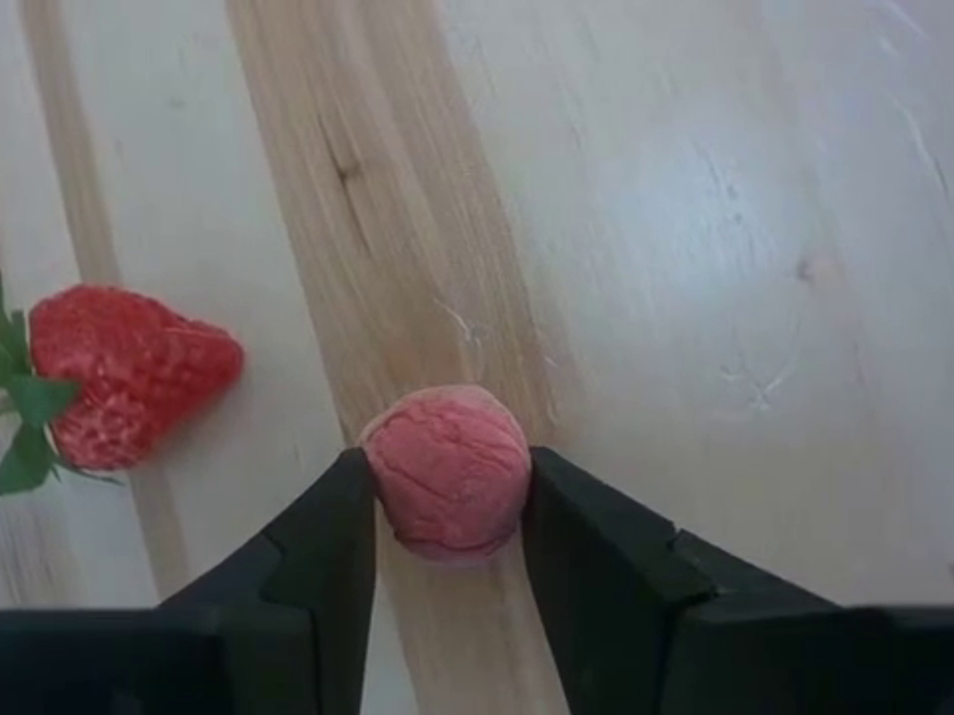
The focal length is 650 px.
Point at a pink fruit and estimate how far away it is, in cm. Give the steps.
Pixel: (446, 469)
Endpoints: (425, 390), (483, 557)
Size in the image = √((483 - 425)² + (557 - 390)²) = 177 px
True size ≈ 2.7 cm
Depth = focal length × true size / size in the image = 650 × 2.7 / 177 = 9.9 cm
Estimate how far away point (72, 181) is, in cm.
12.9
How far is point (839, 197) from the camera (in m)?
0.106
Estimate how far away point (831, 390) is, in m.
0.105
